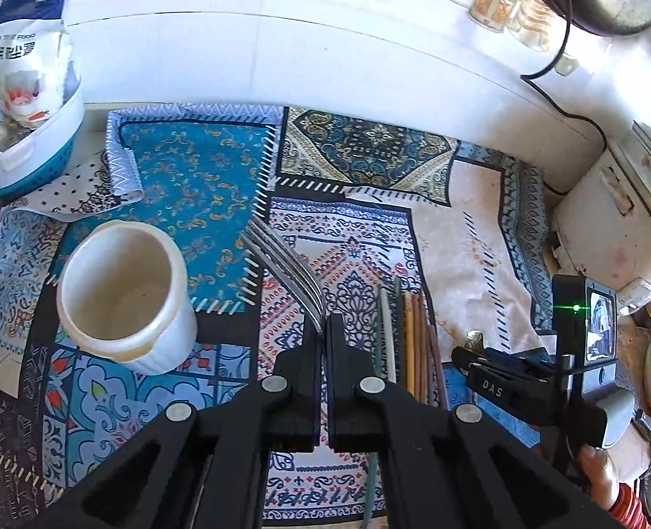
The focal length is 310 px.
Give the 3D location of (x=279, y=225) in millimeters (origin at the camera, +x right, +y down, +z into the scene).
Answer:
(-48, -41, 317)

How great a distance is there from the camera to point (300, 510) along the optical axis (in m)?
0.184

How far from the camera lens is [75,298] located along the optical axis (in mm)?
148

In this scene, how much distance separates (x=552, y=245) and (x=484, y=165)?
0.570 ft

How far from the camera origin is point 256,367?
9.41 inches

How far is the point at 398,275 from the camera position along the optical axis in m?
0.321

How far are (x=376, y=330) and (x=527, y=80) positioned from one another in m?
0.347

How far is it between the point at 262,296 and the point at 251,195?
0.123 m

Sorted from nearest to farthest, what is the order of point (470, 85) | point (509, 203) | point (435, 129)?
point (470, 85), point (435, 129), point (509, 203)

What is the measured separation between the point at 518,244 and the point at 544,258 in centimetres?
6.2

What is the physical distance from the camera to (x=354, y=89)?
1.068 ft

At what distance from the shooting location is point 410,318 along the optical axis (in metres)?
0.284

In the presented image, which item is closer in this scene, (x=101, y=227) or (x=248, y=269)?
(x=101, y=227)

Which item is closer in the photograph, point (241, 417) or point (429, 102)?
point (241, 417)

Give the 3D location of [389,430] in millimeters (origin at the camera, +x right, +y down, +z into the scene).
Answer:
(15, 39, 64)

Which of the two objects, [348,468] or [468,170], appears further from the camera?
[468,170]

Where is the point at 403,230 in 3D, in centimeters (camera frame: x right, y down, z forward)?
(9.2, -4.0, 35.5)

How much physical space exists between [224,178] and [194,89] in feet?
0.411

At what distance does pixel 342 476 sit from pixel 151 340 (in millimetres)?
178

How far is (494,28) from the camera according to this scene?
235 mm

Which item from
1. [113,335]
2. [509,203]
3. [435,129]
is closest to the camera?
[113,335]

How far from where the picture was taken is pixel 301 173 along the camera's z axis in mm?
365

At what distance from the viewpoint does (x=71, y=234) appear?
247 millimetres
